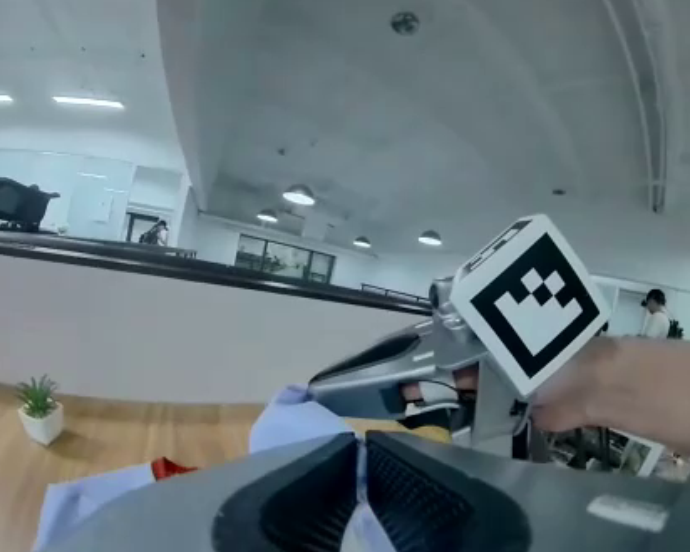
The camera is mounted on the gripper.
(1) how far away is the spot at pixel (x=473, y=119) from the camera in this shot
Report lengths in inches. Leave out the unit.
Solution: 116.1
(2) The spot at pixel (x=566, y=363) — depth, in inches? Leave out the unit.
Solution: 4.2
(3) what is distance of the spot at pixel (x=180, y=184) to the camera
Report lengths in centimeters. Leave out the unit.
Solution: 407.1
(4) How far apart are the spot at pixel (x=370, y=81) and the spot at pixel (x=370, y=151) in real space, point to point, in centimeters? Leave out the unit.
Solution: 160.9
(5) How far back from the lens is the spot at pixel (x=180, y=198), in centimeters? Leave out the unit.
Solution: 404.4
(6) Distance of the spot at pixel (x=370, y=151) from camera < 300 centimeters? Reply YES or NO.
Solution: NO
